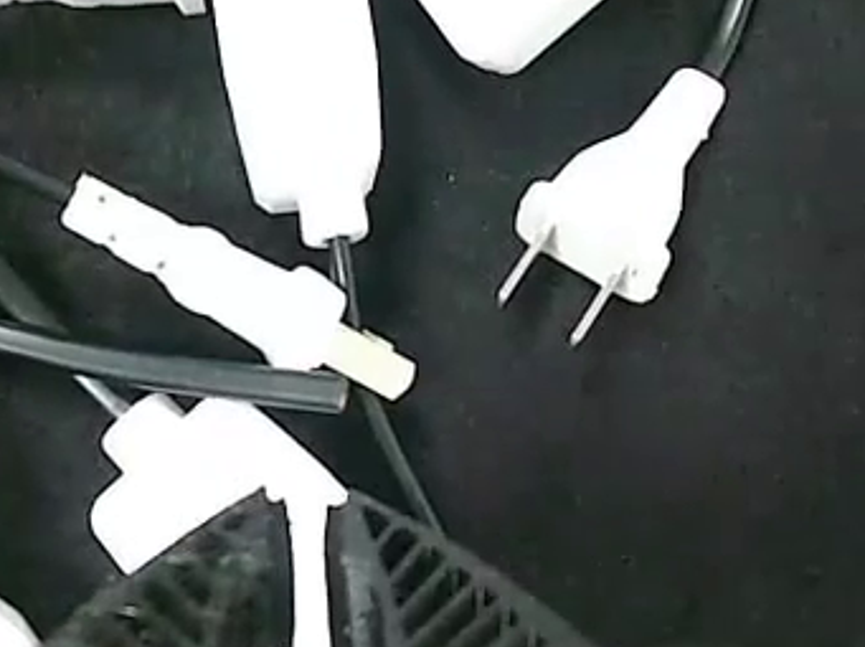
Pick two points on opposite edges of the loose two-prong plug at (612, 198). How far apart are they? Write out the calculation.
True size ≈ 2.0 cm
Edges: (551, 178), (678, 220)
Apparent size = sqrt((678 - 551)^2 + (220 - 178)^2) = 134 px
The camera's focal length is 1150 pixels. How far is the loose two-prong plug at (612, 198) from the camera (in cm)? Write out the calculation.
Depth = focal length * true size / apparent size = 1150 * 2.0 / 134 = 17.2 cm
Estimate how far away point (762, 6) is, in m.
0.195
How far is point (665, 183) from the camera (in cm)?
17.7
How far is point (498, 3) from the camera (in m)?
0.169
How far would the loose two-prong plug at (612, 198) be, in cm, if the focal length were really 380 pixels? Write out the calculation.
Depth = focal length * true size / apparent size = 380 * 2.0 / 134 = 5.7 cm
